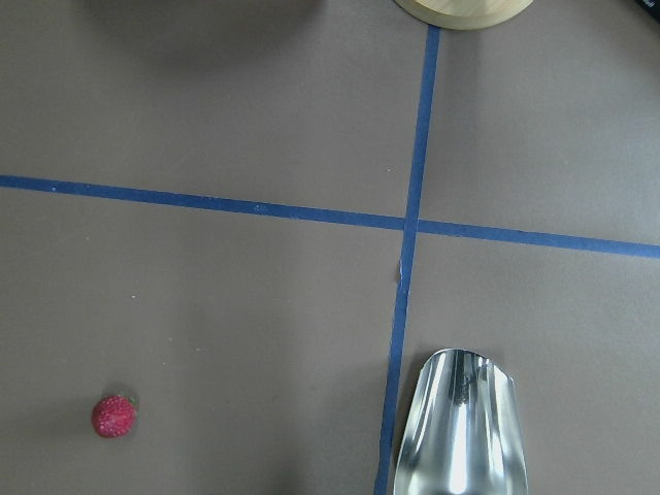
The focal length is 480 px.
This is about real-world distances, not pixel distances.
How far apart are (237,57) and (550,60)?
0.247 m

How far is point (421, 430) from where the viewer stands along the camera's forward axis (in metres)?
0.369

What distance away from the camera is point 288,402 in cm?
38.2

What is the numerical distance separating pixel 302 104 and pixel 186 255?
0.152m

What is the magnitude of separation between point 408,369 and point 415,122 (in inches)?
7.76

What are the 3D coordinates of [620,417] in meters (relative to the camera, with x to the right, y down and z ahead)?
(0.230, 0.136, 0.378)

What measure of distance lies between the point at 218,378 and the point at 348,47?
11.17 inches

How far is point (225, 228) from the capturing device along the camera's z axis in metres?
0.381

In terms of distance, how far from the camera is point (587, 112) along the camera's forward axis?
0.376 m

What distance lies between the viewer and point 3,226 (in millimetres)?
384

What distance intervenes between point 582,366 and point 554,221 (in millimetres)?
118

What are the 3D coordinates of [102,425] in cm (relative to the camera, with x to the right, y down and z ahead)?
(-17.1, 13.4, 35.6)

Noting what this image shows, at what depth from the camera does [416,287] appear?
1.245 feet

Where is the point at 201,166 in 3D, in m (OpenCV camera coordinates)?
(-0.104, -0.063, 0.381)

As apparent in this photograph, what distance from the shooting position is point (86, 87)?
382mm

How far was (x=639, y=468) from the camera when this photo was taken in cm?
37.8

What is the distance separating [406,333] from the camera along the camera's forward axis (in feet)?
1.247

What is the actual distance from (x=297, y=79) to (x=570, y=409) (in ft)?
1.119
